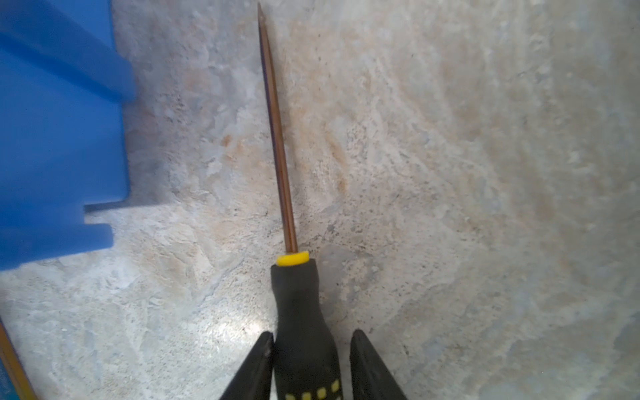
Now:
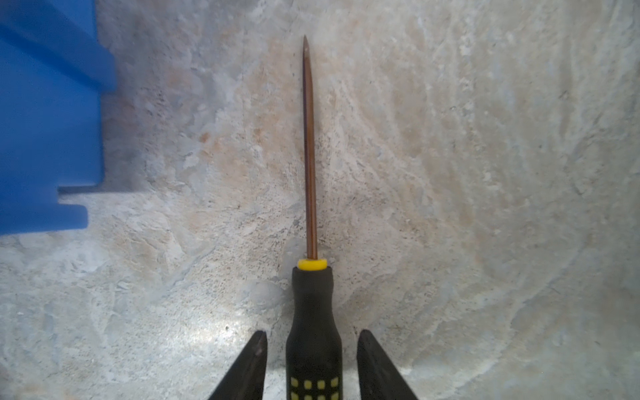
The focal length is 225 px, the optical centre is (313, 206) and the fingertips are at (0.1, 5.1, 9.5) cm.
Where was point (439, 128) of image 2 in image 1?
[503, 101]
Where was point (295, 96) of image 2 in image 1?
[322, 84]
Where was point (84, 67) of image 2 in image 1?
[100, 78]
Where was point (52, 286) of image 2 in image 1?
[90, 303]
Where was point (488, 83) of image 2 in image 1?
[571, 36]
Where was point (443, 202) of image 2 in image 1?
[513, 193]
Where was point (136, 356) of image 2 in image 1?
[171, 374]
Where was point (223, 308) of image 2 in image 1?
[256, 325]
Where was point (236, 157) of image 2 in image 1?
[261, 159]
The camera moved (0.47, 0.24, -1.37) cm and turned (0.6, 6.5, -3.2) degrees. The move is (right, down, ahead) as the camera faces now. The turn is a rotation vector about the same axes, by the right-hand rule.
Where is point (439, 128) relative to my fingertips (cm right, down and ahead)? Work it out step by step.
In image 1: (503, 101)
Lens distortion: small
Corrected for the turn = (503, 101) rotated by (-0.6, -6.5, 3.2) degrees = (467, 122)
Parallax in x = 467 - 439 = 28 px
Pixels from centre = 467 - 313 = 154 px
Depth = (focal length * move right - pixels from centre * move ahead) / parallax = (225 * 0.47 - 154 * (-1.37)) / 28 = (105.75 - (-210.98)) / 28 = 316.73 / 28 = 11.3 cm
Right of the camera ≈ 6.3 cm
Down from the camera ≈ -3.7 cm
Offset = (right, down, depth) - fingertips = (6.3, -3.7, 11.3) - (0.1, 5.1, 9.5) = (6.2, -8.8, 1.8) cm
Would the fingertips close on that exact spot? no
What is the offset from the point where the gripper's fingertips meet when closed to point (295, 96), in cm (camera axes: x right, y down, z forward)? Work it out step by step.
In image 1: (322, 84)
Lens distortion: small
Corrected for the turn = (322, 84) rotated by (-0.6, -6.5, 3.2) degrees = (303, 87)
Parallax in y = 87 - 96 = -9 px, too small to triangulate
Estimated depth ≈ 11.0 cm
Right of the camera ≈ -0.9 cm
Down from the camera ≈ -5.0 cm
Offset = (right, down, depth) - fingertips = (-0.9, -5.0, 11.0) - (0.1, 5.1, 9.5) = (-1.0, -10.1, 1.5) cm
Would the fingertips close on that exact spot? no
